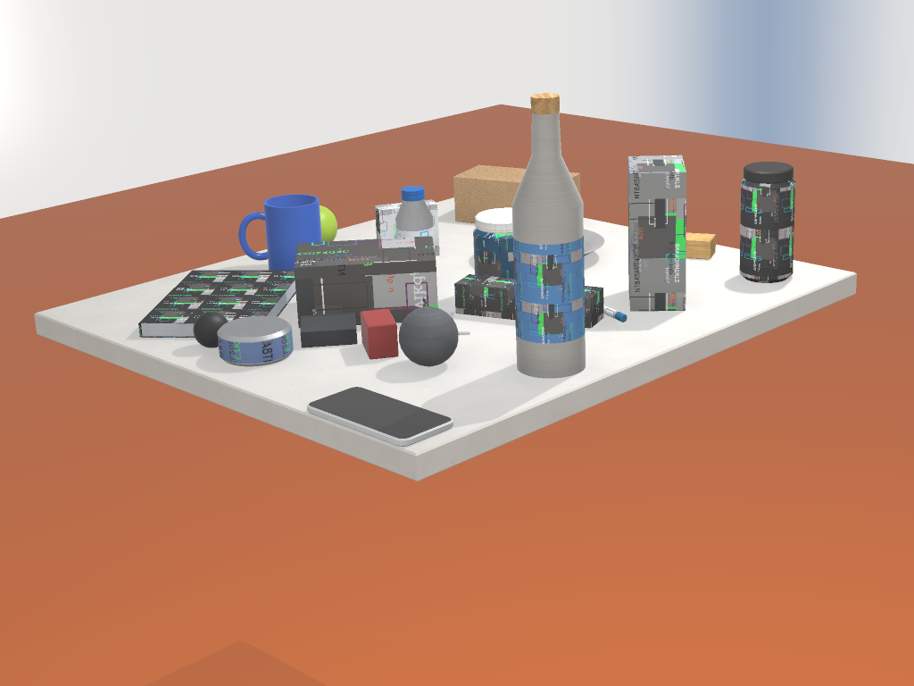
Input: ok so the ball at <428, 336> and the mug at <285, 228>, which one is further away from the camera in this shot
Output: The mug
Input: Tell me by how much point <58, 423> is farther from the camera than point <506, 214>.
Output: Approximately 2.27m
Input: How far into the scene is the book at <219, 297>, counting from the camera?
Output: Approximately 2.01m
